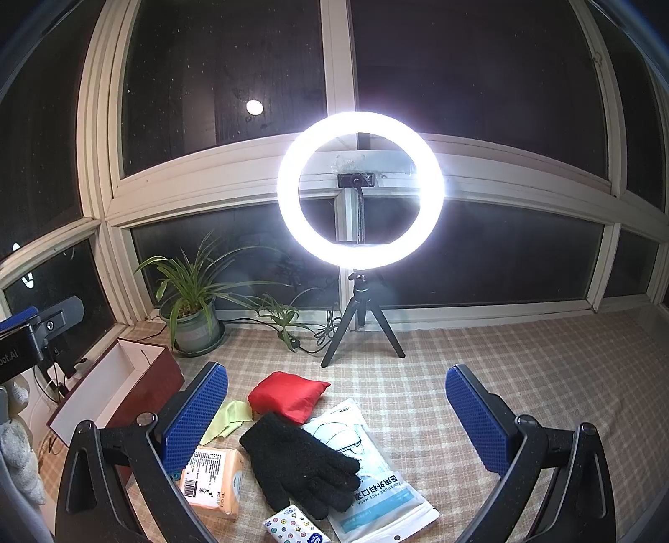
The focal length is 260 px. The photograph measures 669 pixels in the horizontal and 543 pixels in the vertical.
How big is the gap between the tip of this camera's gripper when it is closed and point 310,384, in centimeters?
32.8

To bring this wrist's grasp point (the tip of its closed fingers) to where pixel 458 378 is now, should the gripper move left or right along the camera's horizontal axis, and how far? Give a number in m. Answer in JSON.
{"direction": "right", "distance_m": 0.050}

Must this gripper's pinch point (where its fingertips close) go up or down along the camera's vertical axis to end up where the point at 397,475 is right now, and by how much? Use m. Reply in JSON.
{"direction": "down", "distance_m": 0.229}

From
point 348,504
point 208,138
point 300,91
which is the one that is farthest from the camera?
point 208,138

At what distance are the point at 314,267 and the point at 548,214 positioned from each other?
670mm

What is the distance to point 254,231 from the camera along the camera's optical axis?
587mm

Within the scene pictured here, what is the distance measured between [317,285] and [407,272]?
0.741 feet

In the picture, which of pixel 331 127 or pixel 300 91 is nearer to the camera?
pixel 331 127

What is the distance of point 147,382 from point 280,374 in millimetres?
263

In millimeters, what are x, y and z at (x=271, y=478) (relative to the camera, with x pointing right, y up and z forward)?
(-93, -271, 286)

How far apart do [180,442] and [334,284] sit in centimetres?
58.6

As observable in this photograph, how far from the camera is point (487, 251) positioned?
1.905 feet

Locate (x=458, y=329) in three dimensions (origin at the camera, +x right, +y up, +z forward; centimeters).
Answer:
(31.3, -10.4, 60.5)

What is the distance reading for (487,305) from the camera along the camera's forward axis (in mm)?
648

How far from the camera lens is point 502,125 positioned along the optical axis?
1.391ft

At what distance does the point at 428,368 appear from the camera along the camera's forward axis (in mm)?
497

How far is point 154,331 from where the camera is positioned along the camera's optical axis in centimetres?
63.9

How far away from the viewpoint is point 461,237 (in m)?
0.57

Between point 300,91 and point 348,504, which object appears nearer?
point 348,504

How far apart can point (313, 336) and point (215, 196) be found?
1.314 feet

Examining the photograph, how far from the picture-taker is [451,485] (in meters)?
0.27

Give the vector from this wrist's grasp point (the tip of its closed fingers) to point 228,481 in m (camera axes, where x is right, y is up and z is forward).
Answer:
(-0.147, -0.224, 0.124)

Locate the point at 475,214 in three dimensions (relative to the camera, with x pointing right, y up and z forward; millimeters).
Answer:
(336, 181, 540)

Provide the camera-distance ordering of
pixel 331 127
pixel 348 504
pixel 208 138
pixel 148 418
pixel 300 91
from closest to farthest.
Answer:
pixel 148 418
pixel 348 504
pixel 331 127
pixel 300 91
pixel 208 138

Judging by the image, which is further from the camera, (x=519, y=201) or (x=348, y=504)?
(x=519, y=201)

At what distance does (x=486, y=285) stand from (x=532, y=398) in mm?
343

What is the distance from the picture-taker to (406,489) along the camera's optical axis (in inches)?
10.41
